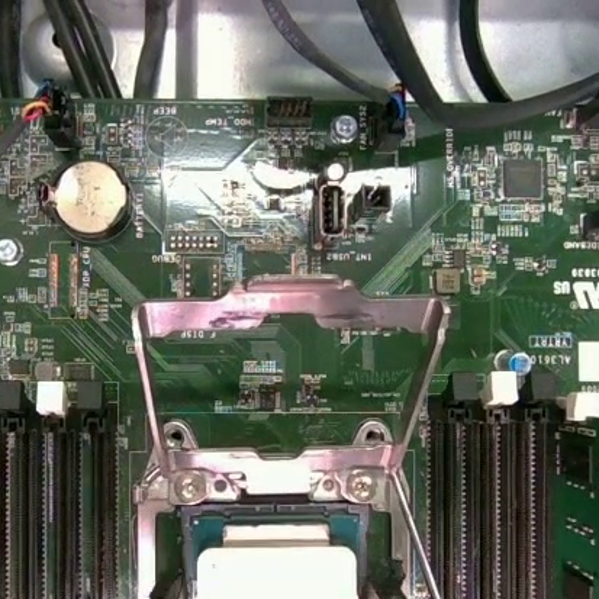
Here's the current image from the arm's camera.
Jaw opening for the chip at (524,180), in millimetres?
12 millimetres
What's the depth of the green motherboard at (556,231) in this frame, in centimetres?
16.6 centimetres
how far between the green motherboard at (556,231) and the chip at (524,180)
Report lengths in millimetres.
18 millimetres
